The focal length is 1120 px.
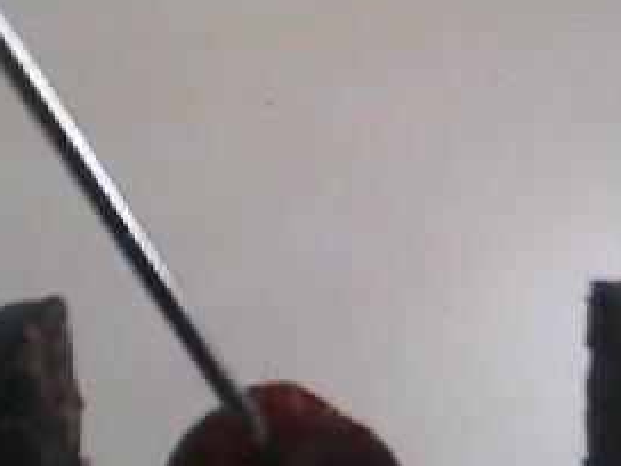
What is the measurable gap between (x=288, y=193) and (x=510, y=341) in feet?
0.297

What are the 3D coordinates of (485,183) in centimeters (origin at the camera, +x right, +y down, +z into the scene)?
(6.3, -1.8, 40.4)

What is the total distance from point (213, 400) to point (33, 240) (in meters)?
0.065

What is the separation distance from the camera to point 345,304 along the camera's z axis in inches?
13.84

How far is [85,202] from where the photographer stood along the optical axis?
31.7 cm

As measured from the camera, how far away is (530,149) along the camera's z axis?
424mm

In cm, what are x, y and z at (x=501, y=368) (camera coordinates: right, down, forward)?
(6.2, 4.3, 37.5)

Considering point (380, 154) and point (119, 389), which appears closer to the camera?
point (119, 389)

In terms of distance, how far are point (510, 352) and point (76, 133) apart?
160 millimetres

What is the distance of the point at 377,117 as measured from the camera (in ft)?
1.276

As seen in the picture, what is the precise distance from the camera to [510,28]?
0.446 meters

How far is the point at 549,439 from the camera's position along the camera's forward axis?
0.373m

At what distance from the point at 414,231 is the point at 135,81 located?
0.347 ft

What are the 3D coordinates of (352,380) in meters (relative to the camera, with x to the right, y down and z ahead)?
(0.012, 0.043, 0.342)

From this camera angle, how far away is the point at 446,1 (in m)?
0.432

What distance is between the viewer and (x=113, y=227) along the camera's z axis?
310 mm

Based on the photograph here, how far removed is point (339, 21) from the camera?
39.7cm

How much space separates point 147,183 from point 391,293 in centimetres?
8.7

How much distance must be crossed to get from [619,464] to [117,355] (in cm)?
20.9
